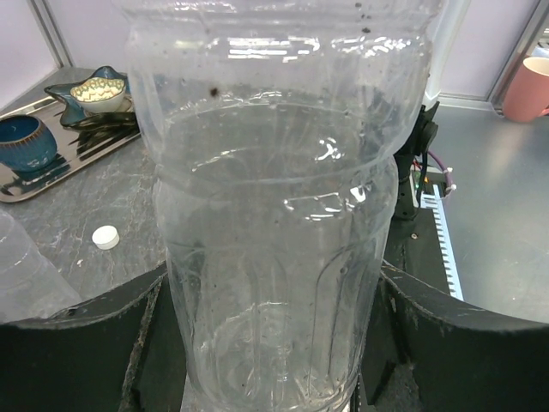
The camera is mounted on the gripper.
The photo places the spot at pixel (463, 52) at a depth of 68 cm.
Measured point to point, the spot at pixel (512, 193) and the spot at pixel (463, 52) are 33 cm apart.
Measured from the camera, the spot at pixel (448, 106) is 72 cm away.
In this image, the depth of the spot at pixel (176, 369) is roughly 11 cm.
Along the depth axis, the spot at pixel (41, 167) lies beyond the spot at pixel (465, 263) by 9 cm.
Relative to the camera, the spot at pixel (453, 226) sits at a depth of 49 cm.
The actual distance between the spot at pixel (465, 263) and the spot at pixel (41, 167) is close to 66 cm.
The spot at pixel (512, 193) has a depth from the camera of 54 cm.
